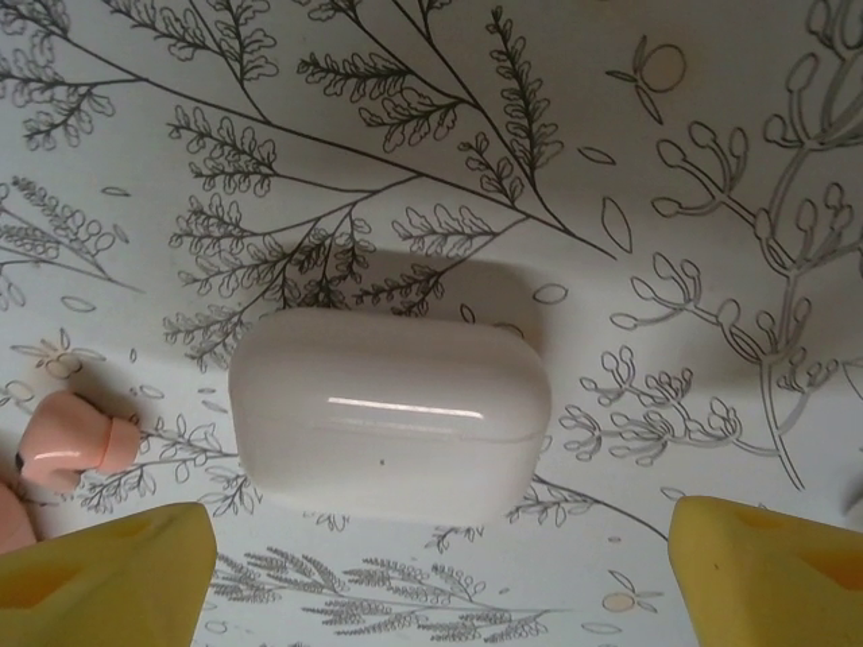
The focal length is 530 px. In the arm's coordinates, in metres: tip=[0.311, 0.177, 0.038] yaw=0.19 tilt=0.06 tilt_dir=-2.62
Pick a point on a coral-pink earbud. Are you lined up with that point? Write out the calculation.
Coral-pink earbud: pixel (74, 449)
Spot straight below the gripper: (443, 500)
Offset right in the picture ≈ -0.077 m
Offset up in the picture ≈ 0.004 m
Picture right, in the arm's axes = (cos(yaw), sin(yaw)) = (cos(0.19), sin(0.19)) = (0.982, 0.189)
Picture up, in the arm's axes = (-sin(yaw), cos(yaw)) = (-0.189, 0.982)
Move = offset right × picture right + offset up × picture up = -0.077 × (0.982, 0.189) + 0.004 × (-0.189, 0.982) = (-0.076, -0.011) m
Target = tip + move = (0.311, 0.177) + (-0.076, -0.011) = (0.235, 0.166) m
Length of the move = √((-0.076)² + (-0.011)²) = 0.077 m
Lined up (within 0.02 m)? 0.077 ≥ 0.02, so no
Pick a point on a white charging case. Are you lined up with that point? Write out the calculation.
White charging case: pixel (389, 411)
Spot straight below the gripper: (443, 500)
Offset right in the picture ≈ -0.008 m
Offset up in the picture ≈ 0.021 m
Picture right, in the arm's axes = (cos(yaw), sin(yaw)) = (cos(0.19), sin(0.19)) = (0.982, 0.189)
Picture up, in the arm's axes = (-sin(yaw), cos(yaw)) = (-0.189, 0.982)
Move = offset right × picture right + offset up × picture up = -0.008 × (0.982, 0.189) + 0.021 × (-0.189, 0.982) = (-0.012, 0.019) m
Target = tip + move = (0.311, 0.177) + (-0.012, 0.019) = (0.299, 0.196) m
Length of the move = √((-0.012)² + 0.019²) = 0.022 m
Lined up (within 0.02 m)? 0.022 ≥ 0.02, so no
